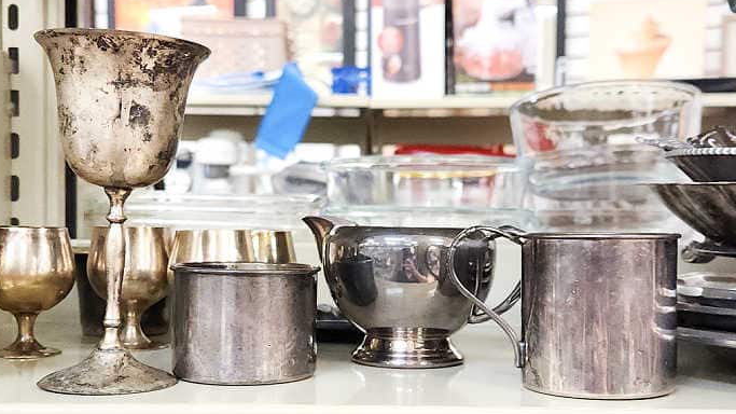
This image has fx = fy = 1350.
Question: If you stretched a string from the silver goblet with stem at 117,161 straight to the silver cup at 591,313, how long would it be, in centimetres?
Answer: 22.4 cm.

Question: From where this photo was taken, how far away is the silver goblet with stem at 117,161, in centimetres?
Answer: 61.7 cm.

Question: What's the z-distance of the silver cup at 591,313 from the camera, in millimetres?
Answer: 604 mm.

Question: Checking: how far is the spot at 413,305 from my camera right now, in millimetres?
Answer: 682 mm.

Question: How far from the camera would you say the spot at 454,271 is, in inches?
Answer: 26.2 in.

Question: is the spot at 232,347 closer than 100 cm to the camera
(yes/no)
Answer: Yes.

